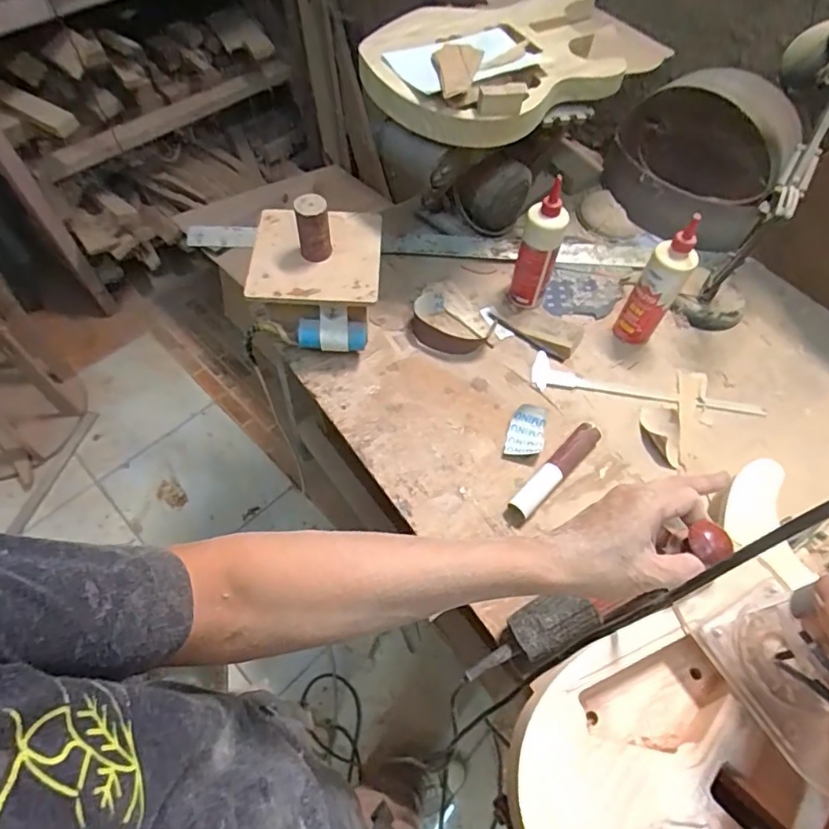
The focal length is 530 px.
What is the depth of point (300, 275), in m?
0.772
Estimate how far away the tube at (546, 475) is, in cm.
79.8
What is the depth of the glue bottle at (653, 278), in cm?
87.2
